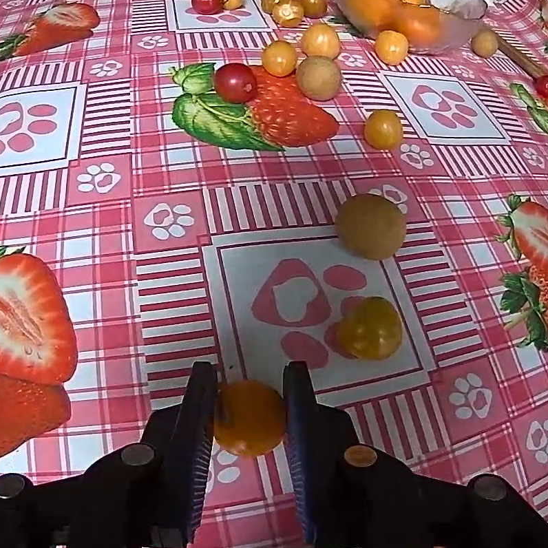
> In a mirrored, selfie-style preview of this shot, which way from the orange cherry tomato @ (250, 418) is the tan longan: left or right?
left
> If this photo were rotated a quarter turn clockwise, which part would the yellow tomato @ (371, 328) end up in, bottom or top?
bottom
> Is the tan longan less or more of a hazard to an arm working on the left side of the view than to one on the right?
less
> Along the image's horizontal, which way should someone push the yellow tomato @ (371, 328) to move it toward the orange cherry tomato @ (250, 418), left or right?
left
